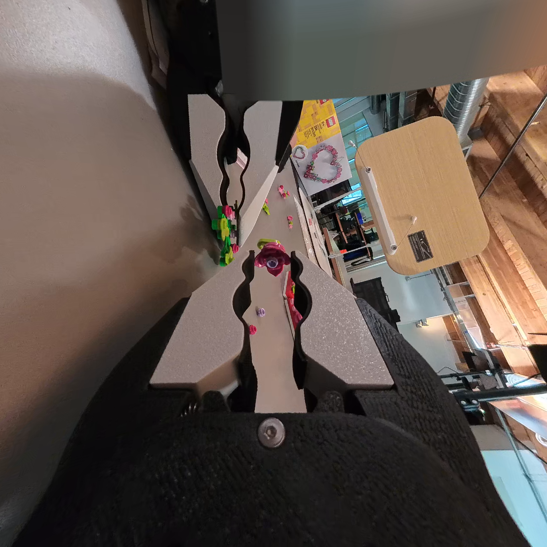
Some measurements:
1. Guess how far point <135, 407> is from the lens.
2.3 inches
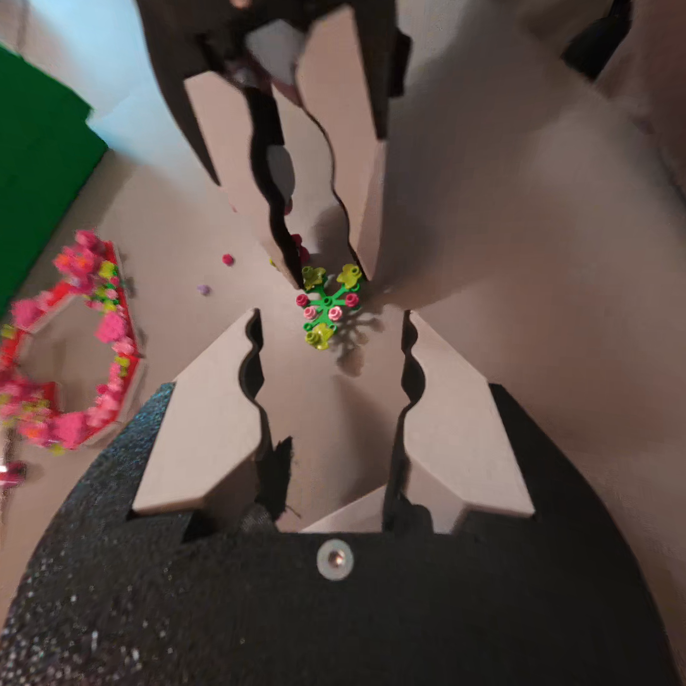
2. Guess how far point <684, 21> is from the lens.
4.3 inches
